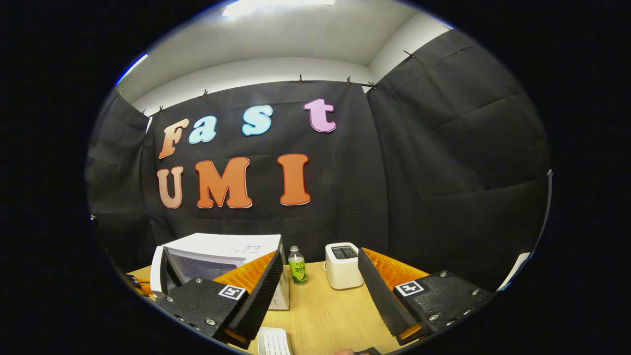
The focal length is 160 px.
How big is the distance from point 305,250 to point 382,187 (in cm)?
61.3

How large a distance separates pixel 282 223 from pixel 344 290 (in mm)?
495

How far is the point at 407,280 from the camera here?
3.11 inches

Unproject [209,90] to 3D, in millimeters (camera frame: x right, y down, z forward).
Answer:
(-886, -844, 855)

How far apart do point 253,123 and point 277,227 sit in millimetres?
683

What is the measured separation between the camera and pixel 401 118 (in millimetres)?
793

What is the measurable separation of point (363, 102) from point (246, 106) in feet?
2.65

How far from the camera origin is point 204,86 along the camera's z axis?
0.84 meters

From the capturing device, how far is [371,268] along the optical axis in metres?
0.11

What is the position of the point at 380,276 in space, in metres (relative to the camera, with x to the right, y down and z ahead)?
(0.048, 0.083, 0.092)

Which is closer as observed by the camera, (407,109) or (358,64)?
(407,109)

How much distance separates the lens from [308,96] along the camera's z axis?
905 mm

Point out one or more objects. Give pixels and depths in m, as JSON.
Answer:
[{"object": "green-labelled bottle", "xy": [296, 266], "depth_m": 0.502}, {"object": "white toaster", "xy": [343, 266], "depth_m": 0.447}, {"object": "microwave", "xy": [222, 256], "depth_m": 0.323}]

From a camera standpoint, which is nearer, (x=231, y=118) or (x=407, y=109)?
(x=407, y=109)

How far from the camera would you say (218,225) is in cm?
72.4

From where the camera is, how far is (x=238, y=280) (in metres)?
0.08

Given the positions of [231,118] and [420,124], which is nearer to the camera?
[420,124]

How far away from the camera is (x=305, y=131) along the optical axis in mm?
866
